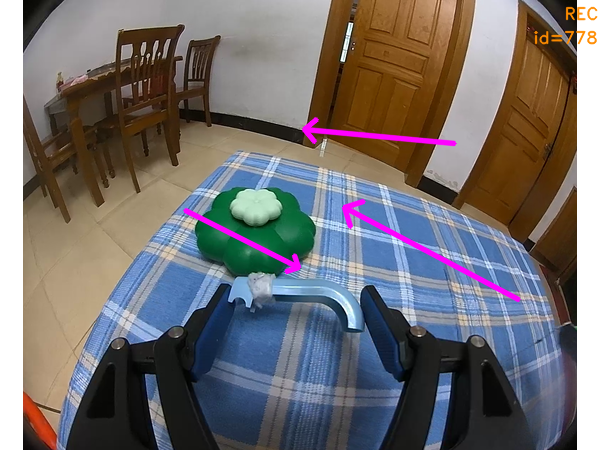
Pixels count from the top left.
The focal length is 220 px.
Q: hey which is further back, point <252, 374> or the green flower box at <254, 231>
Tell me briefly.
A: The green flower box at <254, 231> is the farther one.
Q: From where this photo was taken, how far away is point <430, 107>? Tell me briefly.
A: The depth is 127.5 centimeters.
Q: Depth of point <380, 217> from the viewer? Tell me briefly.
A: It's about 23.5 centimeters away.
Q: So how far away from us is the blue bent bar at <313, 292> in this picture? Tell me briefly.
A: I'd say 10.6 centimeters.
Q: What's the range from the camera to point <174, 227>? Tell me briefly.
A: Roughly 17.7 centimeters from the viewpoint.
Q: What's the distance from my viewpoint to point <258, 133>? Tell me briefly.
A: The depth is 183.9 centimeters.
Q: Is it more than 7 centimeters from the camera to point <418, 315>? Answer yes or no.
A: yes
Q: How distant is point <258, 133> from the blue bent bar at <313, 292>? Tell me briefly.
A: I'd say 197.4 centimeters.
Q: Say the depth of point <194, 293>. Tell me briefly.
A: Its depth is about 13.6 centimeters.
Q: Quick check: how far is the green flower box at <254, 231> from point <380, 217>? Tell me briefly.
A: Straight line: 14.7 centimeters.
